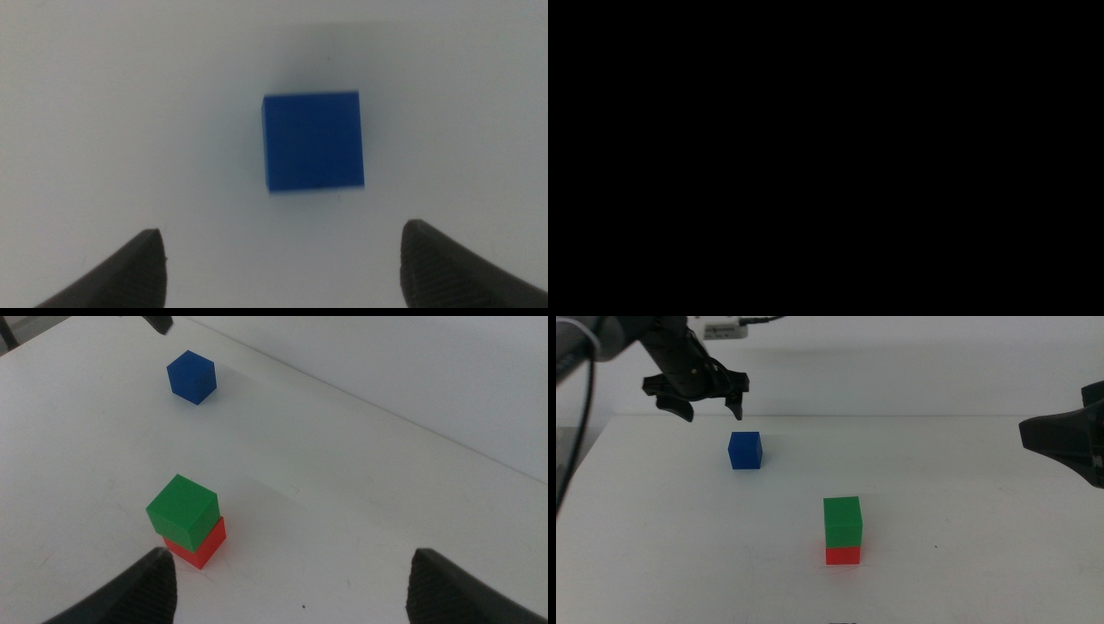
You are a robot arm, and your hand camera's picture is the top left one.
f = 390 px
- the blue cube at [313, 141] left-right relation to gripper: right
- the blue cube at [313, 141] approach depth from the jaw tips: 3.5 in
